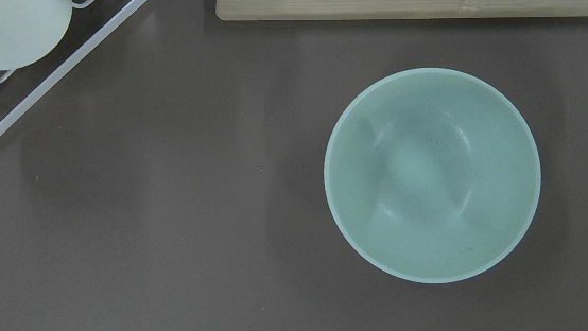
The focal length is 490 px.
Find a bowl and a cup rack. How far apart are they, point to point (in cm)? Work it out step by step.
Bowl: pixel (433, 162), depth ≈ 36.9 cm
Cup rack: pixel (100, 11), depth ≈ 38.9 cm
Offset in the image plane ≈ 28.3 cm
Depth offset = 38.9 − 36.9 = 2.0 cm
Straight-line distance = √(offset in the image plane² + depth offset²) = √(28.3² + 2.0²) = 28.4 cm
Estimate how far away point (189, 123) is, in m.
0.38
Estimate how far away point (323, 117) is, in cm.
37.8
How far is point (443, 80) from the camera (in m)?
0.33
